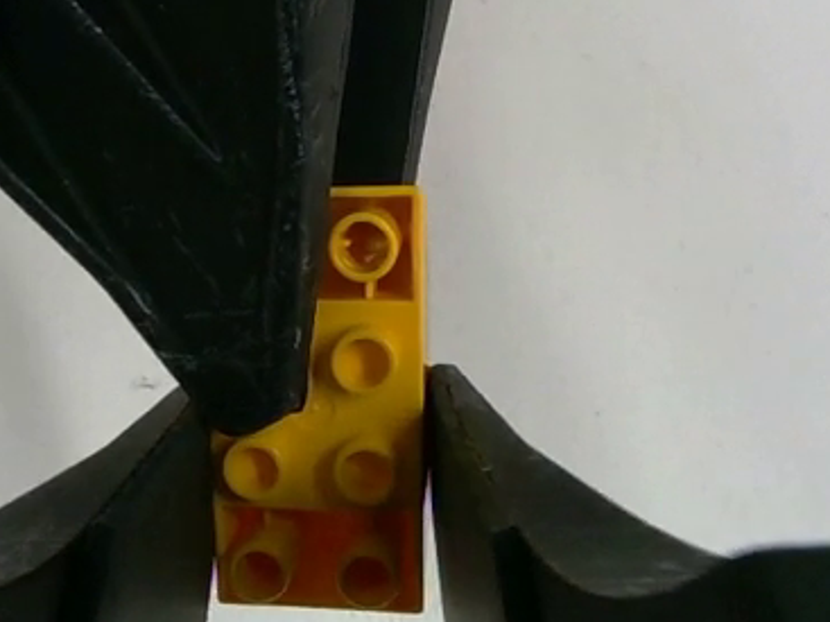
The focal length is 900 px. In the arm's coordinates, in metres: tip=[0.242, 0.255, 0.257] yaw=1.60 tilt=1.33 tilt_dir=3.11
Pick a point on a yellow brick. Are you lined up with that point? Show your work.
Yellow brick: at (360, 381)
Going straight down, the gripper lands at: (328, 388)
Error right in the picture ≈ 0.000 m
Error up in the picture ≈ -0.006 m
Picture right, in the arm's axes = (cos(yaw), sin(yaw)) = (cos(1.60), sin(1.60)) = (-0.029, 1.000)
Picture up, in the arm's axes = (-sin(yaw), cos(yaw)) = (-1.000, -0.029)
Move = error right · picture right + error up · picture up = 0.000 · (-0.029, 1.000) + (-0.006) · (-1.000, -0.029) = (0.006, 0.000) m
New position = tip + move = (0.242, 0.255) + (0.006, 0.000) = (0.248, 0.255) m
Distance to move = √(0.006² + 0.000²) = 0.006 m
Lined up (within 0.02 m)? 0.006 < 0.02, so yes
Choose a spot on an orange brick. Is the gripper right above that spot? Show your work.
Orange brick: at (317, 562)
Going straight down, the gripper lands at: (328, 388)
Error right in the picture ≈ -0.003 m
Error up in the picture ≈ -0.028 m
Picture right, in the arm's axes = (cos(yaw), sin(yaw)) = (cos(1.60), sin(1.60)) = (-0.029, 1.000)
Picture up, in the arm's axes = (-sin(yaw), cos(yaw)) = (-1.000, -0.029)
Move = error right · picture right + error up · picture up = -0.003 · (-0.029, 1.000) + (-0.028) · (-1.000, -0.029) = (0.028, -0.002) m
New position = tip + move = (0.242, 0.255) + (0.028, -0.002) = (0.270, 0.253) m
Distance to move = √(0.028² + (-0.002)²) = 0.028 m
Lined up (within 0.02 m)? 0.028 ≥ 0.02, so no
